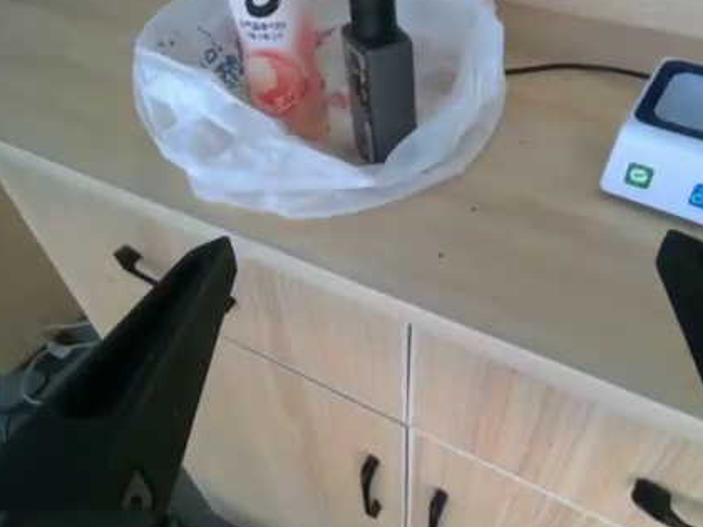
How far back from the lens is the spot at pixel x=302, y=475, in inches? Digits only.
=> 26.6
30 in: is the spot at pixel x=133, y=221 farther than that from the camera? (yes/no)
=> no
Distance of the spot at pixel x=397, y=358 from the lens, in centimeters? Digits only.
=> 34.0
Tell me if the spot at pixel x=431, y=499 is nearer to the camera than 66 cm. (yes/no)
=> yes
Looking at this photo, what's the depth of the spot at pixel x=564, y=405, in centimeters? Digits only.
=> 27.8
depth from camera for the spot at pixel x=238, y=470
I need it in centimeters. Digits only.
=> 83.5
